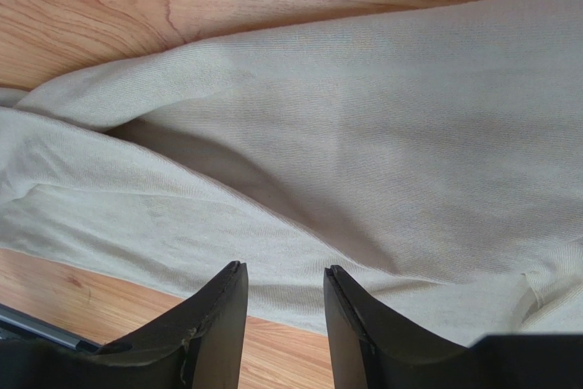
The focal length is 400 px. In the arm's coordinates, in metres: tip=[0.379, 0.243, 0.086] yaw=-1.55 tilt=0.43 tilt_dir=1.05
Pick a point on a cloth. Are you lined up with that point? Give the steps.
Cloth: pixel (434, 147)
Spot straight below the gripper: (334, 176)
Offset right in the picture ≈ 0.043 m
Offset up in the picture ≈ 0.024 m
Picture right, in the arm's axes = (cos(yaw), sin(yaw)) = (cos(-1.55), sin(-1.55)) = (0.021, -1.000)
Picture up, in the arm's axes = (-sin(yaw), cos(yaw)) = (1.000, 0.021)
Move = offset right * picture right + offset up * picture up = 0.043 * (0.021, -1.000) + 0.024 * (1.000, 0.021) = (0.025, -0.042) m
Target = tip + move = (0.379, 0.243) + (0.025, -0.042) = (0.404, 0.201) m
Length of the move = sqrt(0.025^2 + (-0.042)^2) = 0.049 m
Lined up (within 0.02 m)? 0.049 >= 0.02, so no
